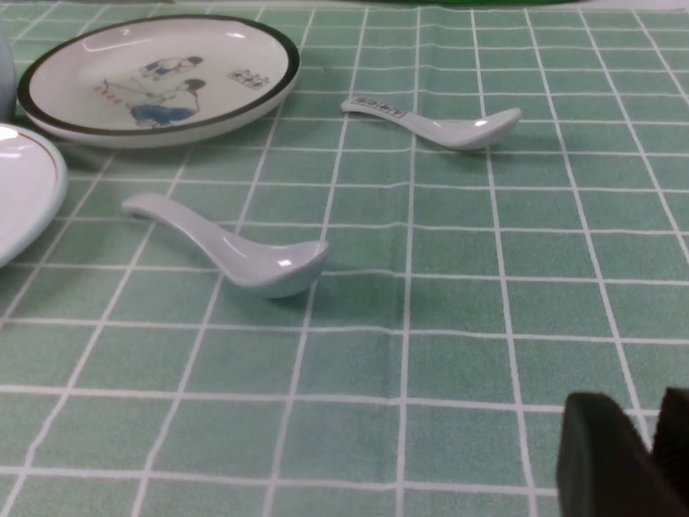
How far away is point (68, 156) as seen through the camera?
43.3 cm

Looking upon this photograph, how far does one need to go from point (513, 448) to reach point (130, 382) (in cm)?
16.5

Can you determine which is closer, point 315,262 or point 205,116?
point 315,262

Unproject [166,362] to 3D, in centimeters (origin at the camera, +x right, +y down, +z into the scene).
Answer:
(-7.9, 4.7, 29.8)

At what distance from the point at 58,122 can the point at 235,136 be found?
105 mm

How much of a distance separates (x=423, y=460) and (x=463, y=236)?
13.9cm

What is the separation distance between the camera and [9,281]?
1.134ft

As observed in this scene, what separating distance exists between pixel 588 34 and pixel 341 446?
0.431 meters

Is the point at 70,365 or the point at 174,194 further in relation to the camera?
the point at 174,194

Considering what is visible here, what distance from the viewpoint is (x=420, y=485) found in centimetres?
24.2

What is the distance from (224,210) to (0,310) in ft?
0.401

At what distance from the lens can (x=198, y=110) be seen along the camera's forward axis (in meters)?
0.458

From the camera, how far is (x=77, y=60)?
1.668 ft

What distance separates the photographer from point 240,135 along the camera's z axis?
443 mm

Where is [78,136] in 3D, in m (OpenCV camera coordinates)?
(-0.159, -0.073, 0.410)

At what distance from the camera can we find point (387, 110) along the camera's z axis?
1.467 ft

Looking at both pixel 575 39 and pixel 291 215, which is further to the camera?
pixel 575 39

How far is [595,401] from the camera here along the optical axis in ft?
0.329

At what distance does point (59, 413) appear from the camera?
28.1 centimetres

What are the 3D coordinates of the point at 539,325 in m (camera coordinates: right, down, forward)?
(0.091, 0.032, 0.299)

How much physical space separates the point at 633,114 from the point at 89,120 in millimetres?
368

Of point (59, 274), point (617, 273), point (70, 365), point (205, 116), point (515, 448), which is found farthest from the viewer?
point (205, 116)

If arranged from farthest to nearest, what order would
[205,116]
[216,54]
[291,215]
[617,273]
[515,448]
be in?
[216,54] > [205,116] > [291,215] > [617,273] > [515,448]
